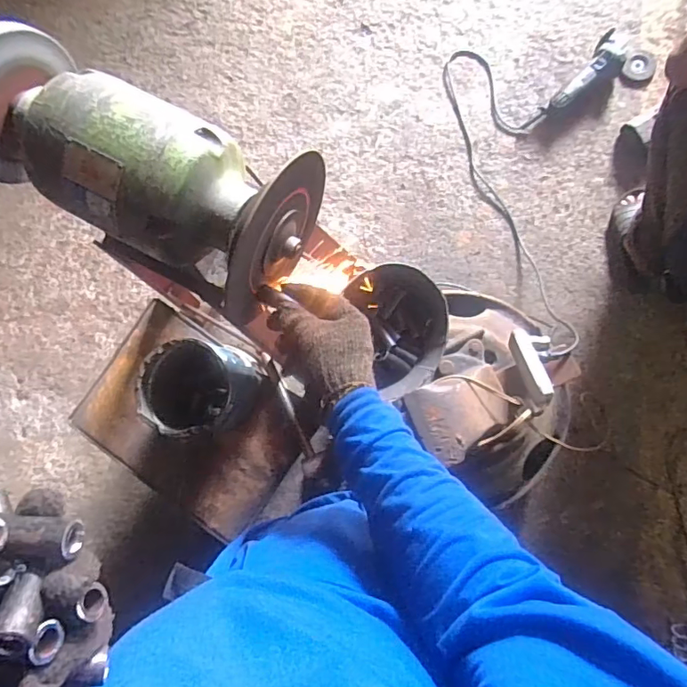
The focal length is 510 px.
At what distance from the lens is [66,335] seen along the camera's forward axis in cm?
149.5

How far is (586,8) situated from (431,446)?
58.45 inches

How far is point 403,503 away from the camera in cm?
42.8

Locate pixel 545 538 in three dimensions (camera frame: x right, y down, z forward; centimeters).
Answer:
(53.9, 52.2, 137.2)

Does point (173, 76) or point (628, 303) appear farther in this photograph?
point (173, 76)

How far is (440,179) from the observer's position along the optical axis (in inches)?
57.58

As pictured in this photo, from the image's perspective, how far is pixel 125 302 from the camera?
148.4 cm

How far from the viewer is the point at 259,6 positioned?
5.213 feet

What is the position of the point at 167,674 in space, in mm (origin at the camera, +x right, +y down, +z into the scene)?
(-112, 211, 326)

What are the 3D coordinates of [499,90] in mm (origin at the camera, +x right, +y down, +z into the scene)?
(452, -732, 1483)

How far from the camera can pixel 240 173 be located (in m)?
0.579

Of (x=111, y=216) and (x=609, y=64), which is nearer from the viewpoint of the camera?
(x=111, y=216)

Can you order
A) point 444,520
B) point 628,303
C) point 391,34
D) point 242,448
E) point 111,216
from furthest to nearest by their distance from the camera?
point 391,34 → point 628,303 → point 242,448 → point 111,216 → point 444,520

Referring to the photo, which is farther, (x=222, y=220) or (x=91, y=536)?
(x=91, y=536)

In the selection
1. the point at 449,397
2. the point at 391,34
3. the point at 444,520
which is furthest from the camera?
the point at 391,34

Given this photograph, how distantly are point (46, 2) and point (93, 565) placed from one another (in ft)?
6.654

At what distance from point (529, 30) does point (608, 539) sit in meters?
1.454

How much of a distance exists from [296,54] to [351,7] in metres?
0.224

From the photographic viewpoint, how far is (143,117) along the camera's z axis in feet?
1.710

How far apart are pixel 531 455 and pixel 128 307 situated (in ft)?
3.758

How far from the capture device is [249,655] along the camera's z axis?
1.078 feet

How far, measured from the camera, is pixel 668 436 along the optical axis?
53.46 inches

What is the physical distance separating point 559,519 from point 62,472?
53.84 inches
